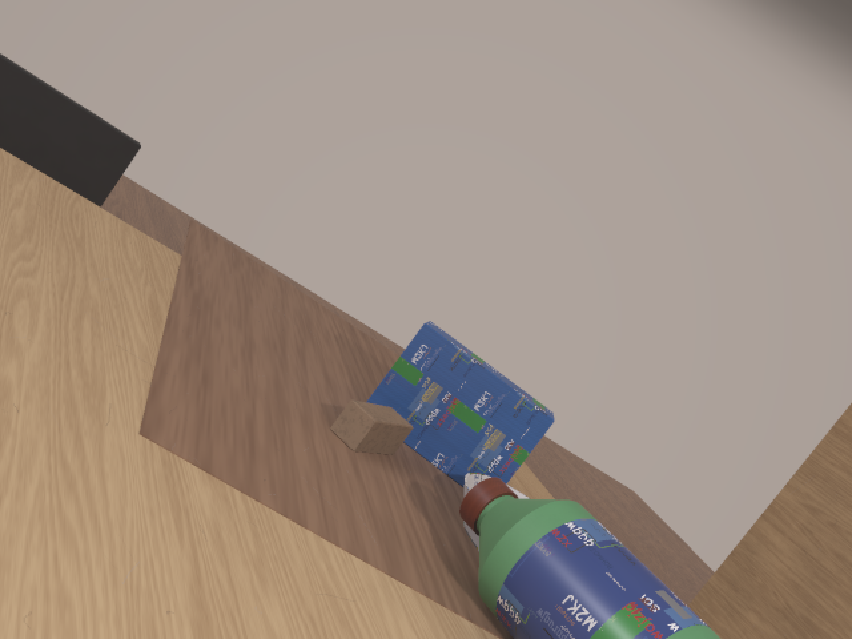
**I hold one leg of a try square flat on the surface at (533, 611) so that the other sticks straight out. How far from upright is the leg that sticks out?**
About 73 deg

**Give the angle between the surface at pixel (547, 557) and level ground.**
About 68 deg

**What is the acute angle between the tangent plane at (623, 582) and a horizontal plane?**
About 38 deg

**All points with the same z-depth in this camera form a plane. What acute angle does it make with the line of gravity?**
About 6 deg

